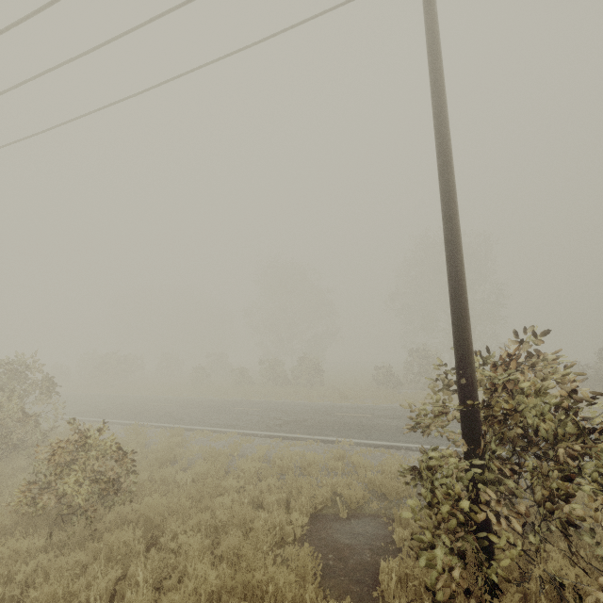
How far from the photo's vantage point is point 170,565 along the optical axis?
5.05 m

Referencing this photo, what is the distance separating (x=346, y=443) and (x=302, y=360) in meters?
15.7

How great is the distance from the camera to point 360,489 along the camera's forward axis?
24.4 ft

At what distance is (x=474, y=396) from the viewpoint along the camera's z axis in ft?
14.6

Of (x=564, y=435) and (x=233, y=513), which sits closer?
(x=564, y=435)

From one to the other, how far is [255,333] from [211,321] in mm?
14551

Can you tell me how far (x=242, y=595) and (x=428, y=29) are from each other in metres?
9.43

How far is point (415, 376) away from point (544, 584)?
20.8m

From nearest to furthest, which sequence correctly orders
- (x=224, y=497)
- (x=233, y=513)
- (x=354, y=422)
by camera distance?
1. (x=233, y=513)
2. (x=224, y=497)
3. (x=354, y=422)

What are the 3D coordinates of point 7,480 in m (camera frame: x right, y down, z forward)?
(-7.51, 4.58, 7.69)

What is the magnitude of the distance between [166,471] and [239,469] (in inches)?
75.6

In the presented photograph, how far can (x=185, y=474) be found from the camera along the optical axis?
7.93 m

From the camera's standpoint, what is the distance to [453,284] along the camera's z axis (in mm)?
4711

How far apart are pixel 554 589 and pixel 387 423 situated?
8826 mm

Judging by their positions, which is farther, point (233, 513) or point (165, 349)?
point (165, 349)

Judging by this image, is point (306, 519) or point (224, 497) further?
point (224, 497)

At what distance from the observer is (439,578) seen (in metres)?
3.69

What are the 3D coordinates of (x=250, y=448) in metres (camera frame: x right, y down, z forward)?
(-1.84, 5.25, 10.80)

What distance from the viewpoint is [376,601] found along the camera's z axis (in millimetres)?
4422

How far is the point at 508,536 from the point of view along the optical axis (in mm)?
4016

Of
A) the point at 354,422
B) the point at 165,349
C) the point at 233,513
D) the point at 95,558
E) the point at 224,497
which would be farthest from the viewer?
the point at 165,349

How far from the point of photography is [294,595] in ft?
14.0
